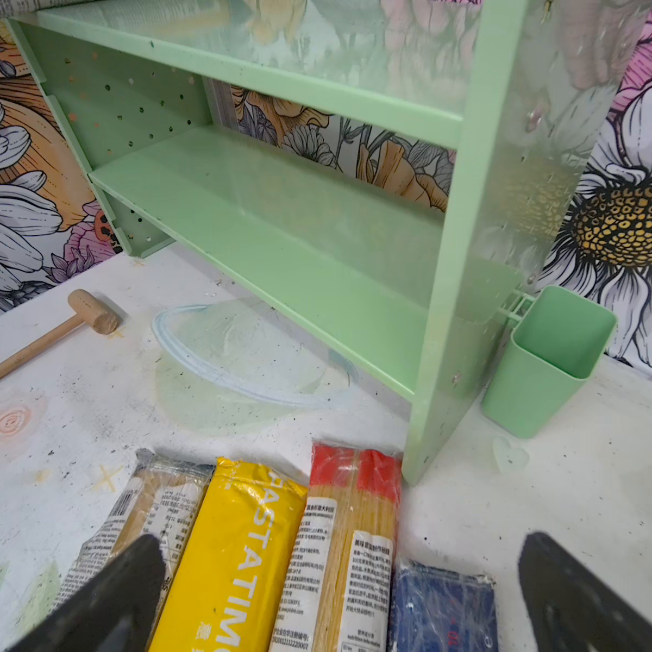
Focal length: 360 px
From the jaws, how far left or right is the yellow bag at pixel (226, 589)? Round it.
Probably 8cm left.
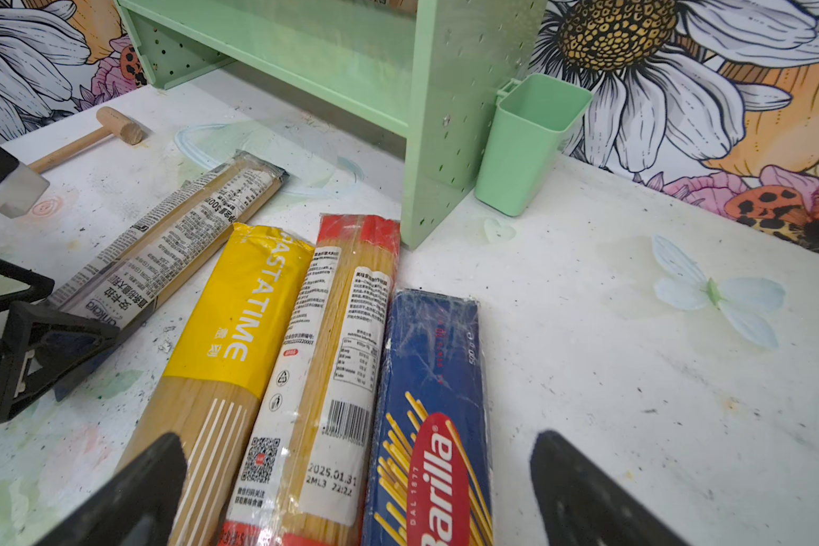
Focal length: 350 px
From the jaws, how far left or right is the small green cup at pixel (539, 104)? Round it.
Probably 19cm right.
